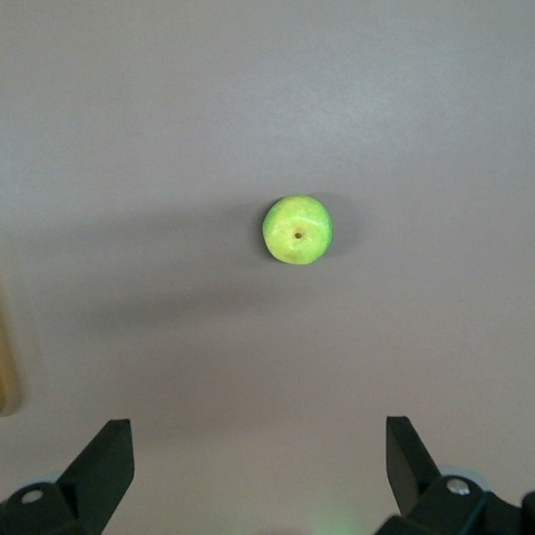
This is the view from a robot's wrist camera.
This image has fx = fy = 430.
The range from the camera to the apple is 482 millimeters.
The TCP must translate sideways to align with the apple, by 24 millimeters to the right.
